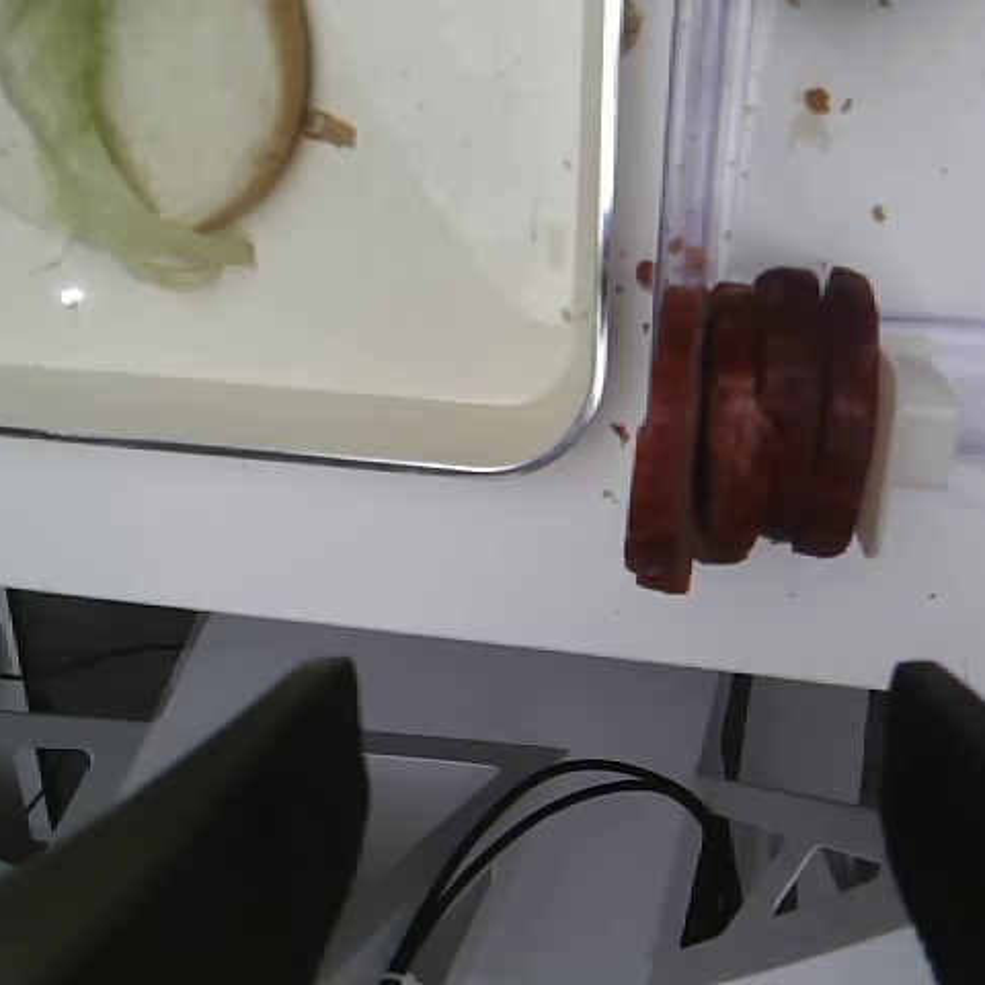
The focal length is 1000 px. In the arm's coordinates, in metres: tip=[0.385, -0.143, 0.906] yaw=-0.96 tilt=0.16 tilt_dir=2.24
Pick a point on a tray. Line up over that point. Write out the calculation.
Tray: at (417, 327)
Going straight down, the gripper lands at: (683, 501)
Offset right in the picture ≈ -0.074 m
Offset up in the picture ≈ 0.011 m
Picture right, in the arm's axes = (cos(yaw), sin(yaw)) = (cos(-0.96), sin(-0.96)) = (0.574, -0.819)
Picture up, in the arm's axes = (-sin(yaw), cos(yaw)) = (0.819, 0.574)
Move = offset right * picture right + offset up * picture up = -0.074 * (0.574, -0.819) + 0.011 * (0.819, 0.574) = (-0.033, 0.067) m
Goal = tip + move = (0.385, -0.143) + (-0.033, 0.067) = (0.352, -0.076) m
Length of the move = sqrt((-0.033)^2 + 0.067^2) = 0.075 m
Lined up already (within 0.02 m)? 0.075 >= 0.02, so no
